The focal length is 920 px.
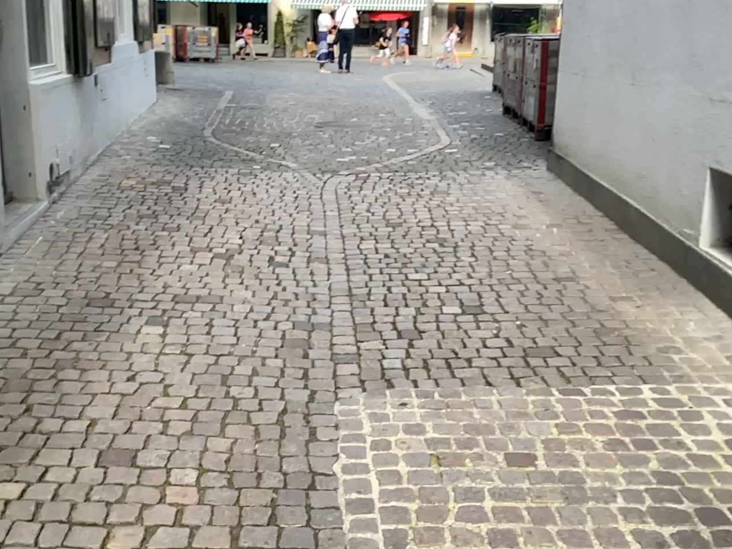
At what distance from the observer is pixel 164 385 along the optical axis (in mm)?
3267

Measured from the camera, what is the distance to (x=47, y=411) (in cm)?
301

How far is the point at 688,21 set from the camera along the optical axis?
4540mm

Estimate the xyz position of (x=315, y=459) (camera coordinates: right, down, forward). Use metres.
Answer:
(-0.15, 0.56, 2.82)

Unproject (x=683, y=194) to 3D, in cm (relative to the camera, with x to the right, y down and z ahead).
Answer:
(155, -39, 456)

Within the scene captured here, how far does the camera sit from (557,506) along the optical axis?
2592 millimetres

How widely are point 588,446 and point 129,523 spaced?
1416mm

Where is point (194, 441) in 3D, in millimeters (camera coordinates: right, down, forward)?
(-539, 526, 2887)

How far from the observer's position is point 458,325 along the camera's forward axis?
13.0 feet

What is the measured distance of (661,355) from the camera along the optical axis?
3641 mm

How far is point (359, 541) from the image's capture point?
242cm

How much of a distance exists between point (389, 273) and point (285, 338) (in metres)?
1.01

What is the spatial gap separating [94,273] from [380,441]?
2.08 m

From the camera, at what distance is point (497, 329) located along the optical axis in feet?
12.8

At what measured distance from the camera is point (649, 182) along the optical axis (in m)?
5.02
